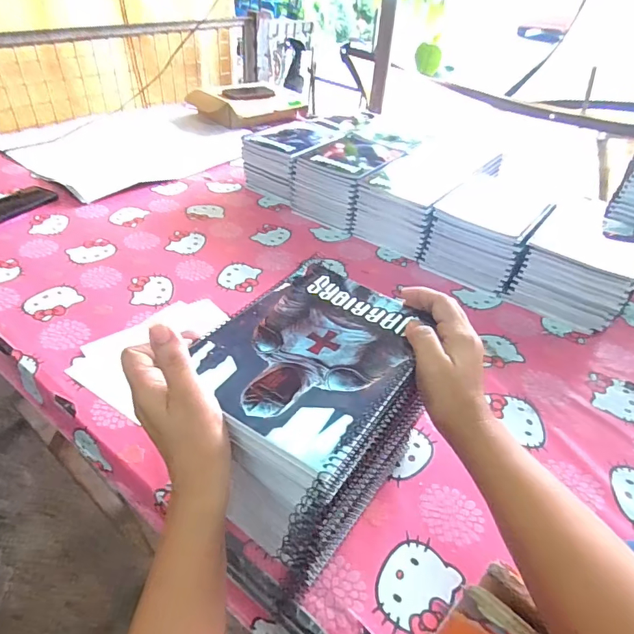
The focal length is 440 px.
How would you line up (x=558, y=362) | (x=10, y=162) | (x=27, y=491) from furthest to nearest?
(x=27, y=491) → (x=10, y=162) → (x=558, y=362)

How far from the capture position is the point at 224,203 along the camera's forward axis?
100.7 centimetres

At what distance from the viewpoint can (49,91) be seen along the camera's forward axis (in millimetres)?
1298

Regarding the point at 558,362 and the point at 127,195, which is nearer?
the point at 558,362

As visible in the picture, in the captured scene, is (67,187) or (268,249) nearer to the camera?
(268,249)

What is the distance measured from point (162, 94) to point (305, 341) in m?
1.567

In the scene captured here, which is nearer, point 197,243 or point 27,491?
point 197,243

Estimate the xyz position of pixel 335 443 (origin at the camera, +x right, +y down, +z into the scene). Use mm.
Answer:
(12, 83, 290)

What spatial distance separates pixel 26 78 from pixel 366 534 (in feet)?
4.812

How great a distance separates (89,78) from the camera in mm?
1380

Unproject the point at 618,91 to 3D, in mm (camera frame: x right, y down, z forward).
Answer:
(1059, -792, 1558)

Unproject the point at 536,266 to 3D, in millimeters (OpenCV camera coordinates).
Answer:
(365, -85, 736)

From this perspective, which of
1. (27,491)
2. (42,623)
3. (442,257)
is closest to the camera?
(442,257)

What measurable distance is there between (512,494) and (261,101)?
4.678 feet

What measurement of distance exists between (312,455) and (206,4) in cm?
213.9

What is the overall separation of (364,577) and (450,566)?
0.085 metres

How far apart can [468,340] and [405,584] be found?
240mm

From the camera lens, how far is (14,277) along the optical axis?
73.6cm

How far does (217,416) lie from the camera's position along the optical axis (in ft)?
0.986

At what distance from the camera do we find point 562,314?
29.01 inches

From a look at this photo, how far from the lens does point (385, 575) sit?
1.368ft

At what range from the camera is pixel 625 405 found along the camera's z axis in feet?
1.998

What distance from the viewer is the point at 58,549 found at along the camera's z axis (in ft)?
4.007
